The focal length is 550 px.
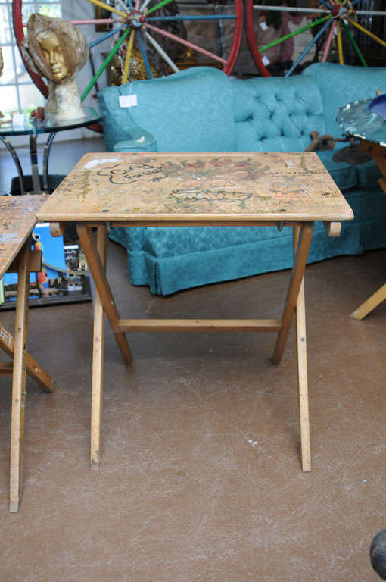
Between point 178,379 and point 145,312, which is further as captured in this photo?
point 145,312

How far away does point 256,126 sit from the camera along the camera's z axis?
327 cm

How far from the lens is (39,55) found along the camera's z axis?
280 centimetres

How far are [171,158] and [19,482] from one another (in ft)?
3.89

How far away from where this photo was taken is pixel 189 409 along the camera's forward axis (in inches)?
77.9

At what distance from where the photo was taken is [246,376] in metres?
2.17

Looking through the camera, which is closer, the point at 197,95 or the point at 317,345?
the point at 317,345

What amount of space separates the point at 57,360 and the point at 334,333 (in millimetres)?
1209

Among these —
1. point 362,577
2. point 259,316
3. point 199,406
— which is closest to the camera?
point 362,577

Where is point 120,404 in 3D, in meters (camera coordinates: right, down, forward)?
(-0.27, 0.42, 2.02)

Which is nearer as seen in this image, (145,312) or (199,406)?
(199,406)

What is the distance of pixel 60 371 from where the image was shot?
2223 millimetres

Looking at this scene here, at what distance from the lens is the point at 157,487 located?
5.39 feet

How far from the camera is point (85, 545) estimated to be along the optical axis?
1.46 metres

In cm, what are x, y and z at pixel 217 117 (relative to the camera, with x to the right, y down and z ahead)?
(14, -97, 307)

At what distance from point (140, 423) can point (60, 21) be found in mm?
2084

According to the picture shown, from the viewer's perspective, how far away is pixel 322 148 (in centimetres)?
331

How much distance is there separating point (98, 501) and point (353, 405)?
953 mm

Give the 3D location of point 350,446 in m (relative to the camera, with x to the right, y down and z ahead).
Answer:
(0.51, 0.51, 1.79)

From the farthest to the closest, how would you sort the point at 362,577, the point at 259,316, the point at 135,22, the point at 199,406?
the point at 135,22, the point at 259,316, the point at 199,406, the point at 362,577

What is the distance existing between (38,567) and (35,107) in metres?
3.00

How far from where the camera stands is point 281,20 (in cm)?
456

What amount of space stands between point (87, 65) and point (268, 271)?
451 cm
